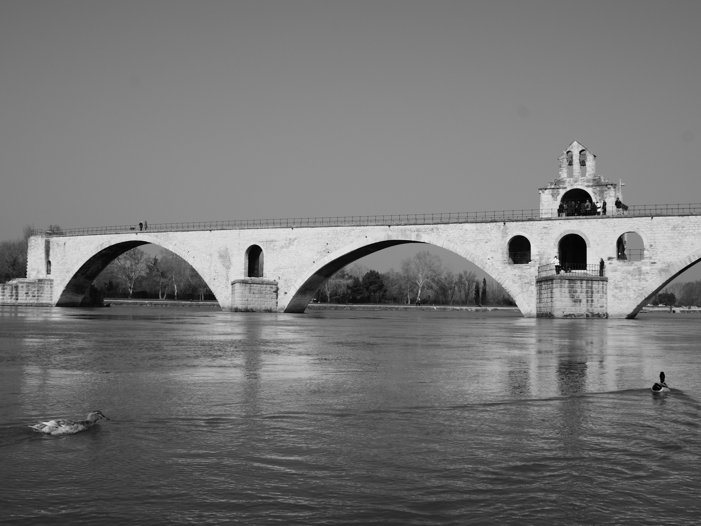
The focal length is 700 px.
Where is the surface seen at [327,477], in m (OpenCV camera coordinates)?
(-0.14, 1.25, 4.09)

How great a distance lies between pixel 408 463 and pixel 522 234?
1472 inches

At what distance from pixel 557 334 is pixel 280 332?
26.7ft

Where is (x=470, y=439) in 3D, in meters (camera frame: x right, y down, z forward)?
(0.88, 1.30, 5.14)

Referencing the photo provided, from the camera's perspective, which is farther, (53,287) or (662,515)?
(53,287)

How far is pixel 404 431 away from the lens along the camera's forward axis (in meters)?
5.42

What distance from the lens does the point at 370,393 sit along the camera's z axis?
7.49 metres

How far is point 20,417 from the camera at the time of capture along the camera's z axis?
581cm

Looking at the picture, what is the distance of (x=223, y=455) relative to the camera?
456 centimetres

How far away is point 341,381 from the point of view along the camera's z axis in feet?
28.0

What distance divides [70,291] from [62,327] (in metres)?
39.4

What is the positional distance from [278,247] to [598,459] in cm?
4381

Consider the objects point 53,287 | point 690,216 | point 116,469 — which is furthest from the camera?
point 53,287

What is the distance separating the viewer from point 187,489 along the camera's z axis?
3.82 metres

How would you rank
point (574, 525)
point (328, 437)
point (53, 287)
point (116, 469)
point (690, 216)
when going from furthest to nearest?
point (53, 287) → point (690, 216) → point (328, 437) → point (116, 469) → point (574, 525)

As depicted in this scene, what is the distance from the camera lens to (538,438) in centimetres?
517

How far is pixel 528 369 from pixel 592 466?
5919 millimetres

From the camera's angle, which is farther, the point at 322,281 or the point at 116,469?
the point at 322,281

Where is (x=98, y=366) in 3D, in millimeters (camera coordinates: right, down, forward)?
(-3623, 1485, 10022)

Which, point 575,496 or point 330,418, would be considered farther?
point 330,418

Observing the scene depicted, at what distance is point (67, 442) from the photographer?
4.92 meters

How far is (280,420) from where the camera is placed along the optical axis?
5856mm

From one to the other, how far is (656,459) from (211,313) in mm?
39658
